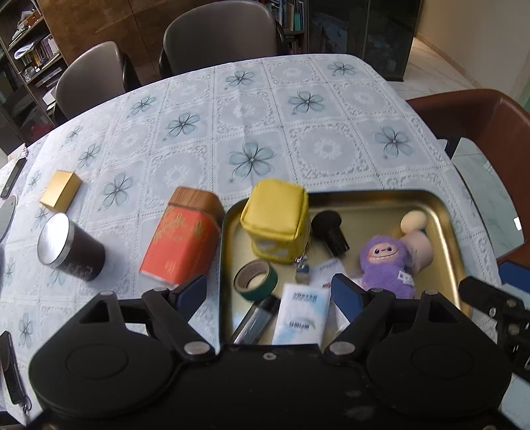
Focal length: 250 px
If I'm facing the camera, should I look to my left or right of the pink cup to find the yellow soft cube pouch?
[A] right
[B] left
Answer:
[A] right
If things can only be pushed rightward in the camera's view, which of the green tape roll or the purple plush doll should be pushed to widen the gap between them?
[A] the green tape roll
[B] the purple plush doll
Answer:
[B] the purple plush doll
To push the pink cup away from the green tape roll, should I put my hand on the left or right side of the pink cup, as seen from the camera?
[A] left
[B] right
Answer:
[A] left
